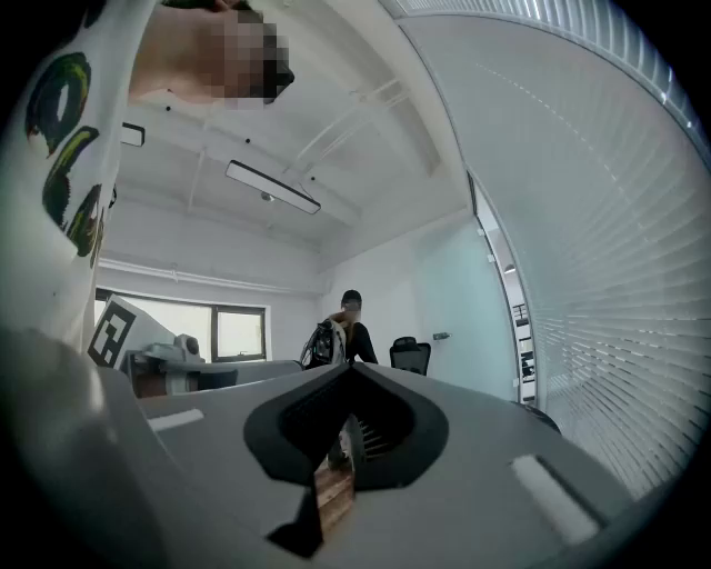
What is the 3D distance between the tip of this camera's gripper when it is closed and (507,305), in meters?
2.224

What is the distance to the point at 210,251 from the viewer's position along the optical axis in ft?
6.956

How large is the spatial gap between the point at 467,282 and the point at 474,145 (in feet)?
5.071

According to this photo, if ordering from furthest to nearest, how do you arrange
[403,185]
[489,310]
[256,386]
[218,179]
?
[403,185], [218,179], [489,310], [256,386]

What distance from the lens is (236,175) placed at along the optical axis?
141.6cm

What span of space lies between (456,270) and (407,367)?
4.387 feet

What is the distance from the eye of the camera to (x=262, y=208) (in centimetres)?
259.5

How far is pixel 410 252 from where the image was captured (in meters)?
2.408

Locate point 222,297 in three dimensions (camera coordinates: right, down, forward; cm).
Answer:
(-227.3, 30.2, 243.8)

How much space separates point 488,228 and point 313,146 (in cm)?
254.6

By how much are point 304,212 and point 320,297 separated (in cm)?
178.0

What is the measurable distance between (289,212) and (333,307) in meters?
2.002

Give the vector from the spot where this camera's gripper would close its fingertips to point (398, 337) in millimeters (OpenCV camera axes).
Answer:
(636, 774, 2179)

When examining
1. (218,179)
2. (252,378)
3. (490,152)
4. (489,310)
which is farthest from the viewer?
(218,179)

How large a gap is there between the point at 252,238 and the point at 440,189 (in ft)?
10.891

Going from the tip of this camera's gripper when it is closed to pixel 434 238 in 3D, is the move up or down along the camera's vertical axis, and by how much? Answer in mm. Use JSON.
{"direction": "up", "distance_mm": 640}

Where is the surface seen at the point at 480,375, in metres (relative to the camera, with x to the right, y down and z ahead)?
(1.448, 1.096, 1.495)

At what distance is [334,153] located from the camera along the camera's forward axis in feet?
6.956

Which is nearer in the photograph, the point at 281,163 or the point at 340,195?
the point at 281,163

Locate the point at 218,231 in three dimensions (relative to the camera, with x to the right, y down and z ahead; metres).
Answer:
(-2.275, -0.805, 2.279)

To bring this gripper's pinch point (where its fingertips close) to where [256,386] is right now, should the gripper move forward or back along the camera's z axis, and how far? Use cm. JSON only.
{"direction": "back", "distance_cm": 4.0}

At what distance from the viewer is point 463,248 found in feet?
6.260

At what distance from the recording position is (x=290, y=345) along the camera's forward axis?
2993 millimetres

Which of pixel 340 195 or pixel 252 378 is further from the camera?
pixel 340 195

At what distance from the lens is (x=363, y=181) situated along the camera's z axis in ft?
8.808

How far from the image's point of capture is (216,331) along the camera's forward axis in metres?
2.283

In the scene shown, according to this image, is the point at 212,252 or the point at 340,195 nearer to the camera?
the point at 212,252
